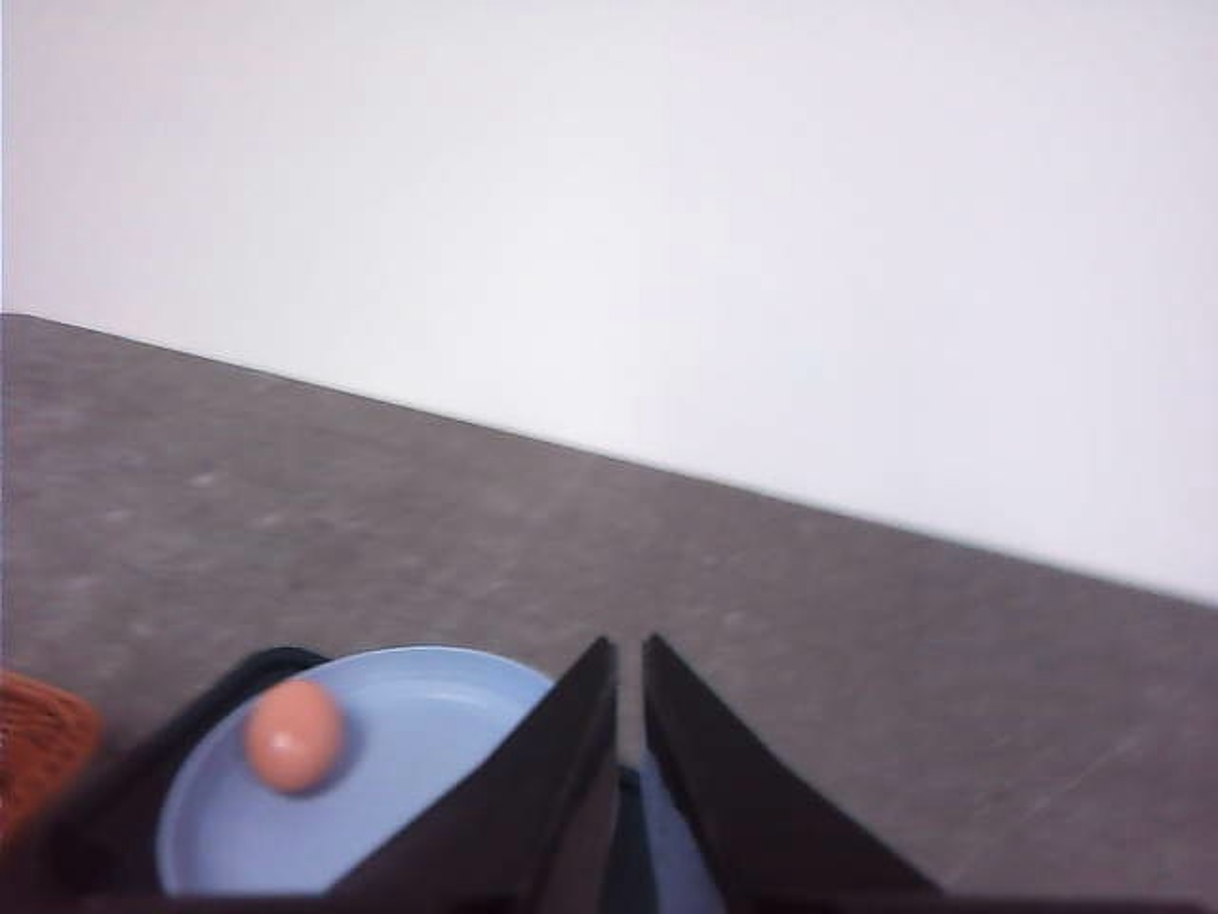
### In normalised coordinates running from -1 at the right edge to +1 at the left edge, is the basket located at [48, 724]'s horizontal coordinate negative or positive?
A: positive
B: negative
A

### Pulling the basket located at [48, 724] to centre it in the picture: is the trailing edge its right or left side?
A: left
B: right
A

